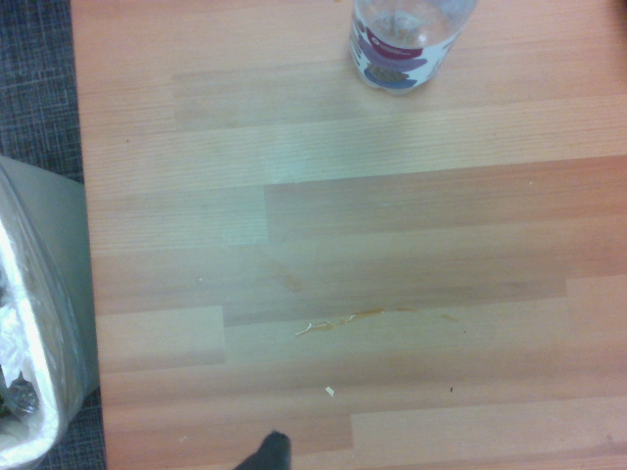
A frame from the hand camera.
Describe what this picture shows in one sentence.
A wooden tabletop seen from above has a clear labelled container near the top, a thin streak of residue and small crumbs on its surface, and a white bin with a plastic liner beside it on the left.
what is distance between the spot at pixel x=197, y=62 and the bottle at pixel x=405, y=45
16.6 centimetres
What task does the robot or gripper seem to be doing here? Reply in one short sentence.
It seems to be clearing or cleaning up a tabletop.
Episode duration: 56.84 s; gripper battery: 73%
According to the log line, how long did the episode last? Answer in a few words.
56.84 seconds
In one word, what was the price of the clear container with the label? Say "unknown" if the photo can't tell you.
Unknown
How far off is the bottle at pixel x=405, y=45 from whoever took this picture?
32.7 centimetres
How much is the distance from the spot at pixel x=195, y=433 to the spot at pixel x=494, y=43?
34.8 centimetres
